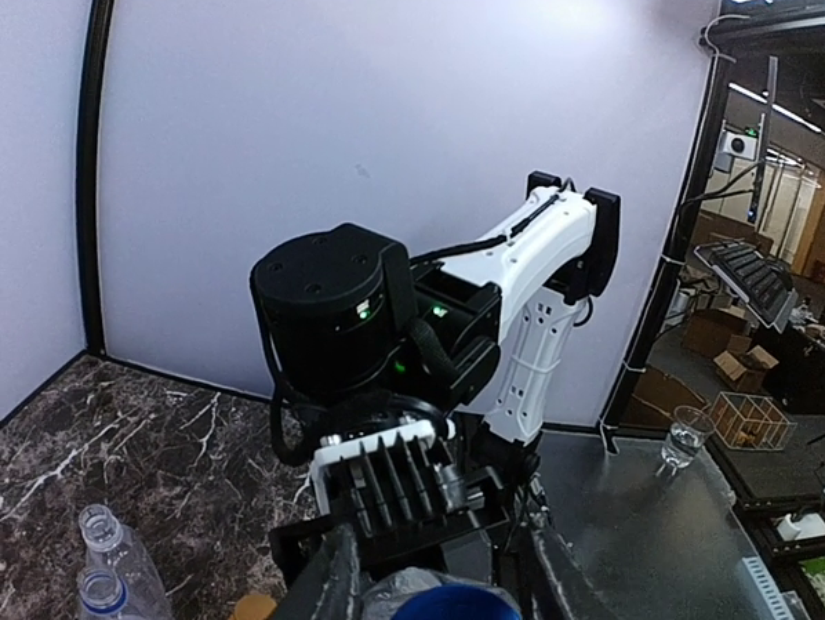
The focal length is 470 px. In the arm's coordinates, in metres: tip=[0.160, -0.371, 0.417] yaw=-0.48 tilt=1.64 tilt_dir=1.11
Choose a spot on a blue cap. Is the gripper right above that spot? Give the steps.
Blue cap: at (464, 602)
Where the gripper would land: below the image
Offset right in the image ≈ 0.005 m
Offset up in the image ≈ -0.014 m (as if seen from straight overhead; perspective puts the point's pixel above the landing spot)
Image right, in the arm's axes = (cos(yaw), sin(yaw)) = (cos(-0.48), sin(-0.48)) = (0.887, -0.462)
Image up, in the arm's axes = (-sin(yaw), cos(yaw)) = (0.462, 0.887)
Move = offset right × image right + offset up × image up = 0.005 × (0.887, -0.462) + (-0.014) × (0.462, 0.887) = (-0.002, -0.015) m
Goal = tip + move = (0.160, -0.371) + (-0.002, -0.015) = (0.158, -0.386) m
Length of the move = √((-0.002)² + (-0.015)²) = 0.015 m
Lined up (within 0.02 m)? 0.015 < 0.02, so yes
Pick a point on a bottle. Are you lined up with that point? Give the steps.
Bottle: at (115, 550)
Where the gripper would land: below the image
Offset right in the image ≈ -0.196 m
Offset up in the image ≈ 0.104 m
Image right, in the arm's axes = (cos(yaw), sin(yaw)) = (cos(-0.48), sin(-0.48)) = (0.887, -0.462)
Image up, in the arm's axes = (-sin(yaw), cos(yaw)) = (0.462, 0.887)
Move = offset right × image right + offset up × image up = -0.196 × (0.887, -0.462) + 0.104 × (0.462, 0.887) = (-0.126, 0.183) m
Goal = tip + move = (0.160, -0.371) + (-0.126, 0.183) = (0.034, -0.188) m
Length of the move = √((-0.126)² + 0.183²) = 0.222 m
Lined up (within 0.02 m)? 0.222 ≥ 0.02, so no
